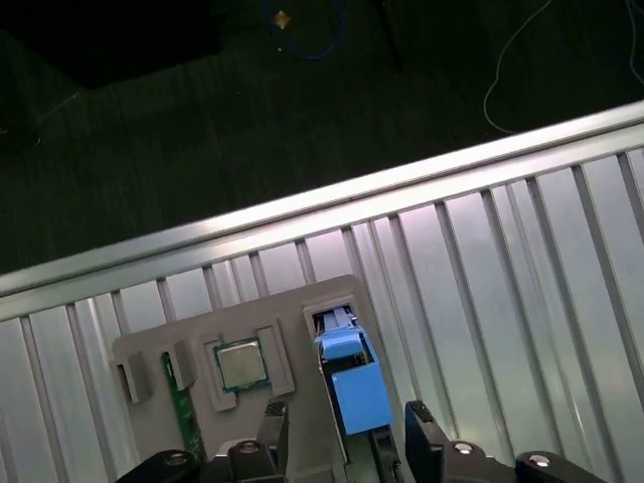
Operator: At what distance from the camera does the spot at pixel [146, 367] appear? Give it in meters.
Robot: 0.314
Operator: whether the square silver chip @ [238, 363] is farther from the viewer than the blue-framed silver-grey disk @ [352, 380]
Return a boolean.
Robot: True
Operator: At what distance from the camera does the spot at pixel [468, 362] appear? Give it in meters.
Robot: 0.323
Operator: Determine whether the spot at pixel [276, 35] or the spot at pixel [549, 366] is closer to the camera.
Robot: spot at pixel [549, 366]
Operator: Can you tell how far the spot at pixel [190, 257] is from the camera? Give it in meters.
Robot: 0.328
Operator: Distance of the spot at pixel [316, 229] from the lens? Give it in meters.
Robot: 0.328
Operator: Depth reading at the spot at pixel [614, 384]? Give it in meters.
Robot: 0.322
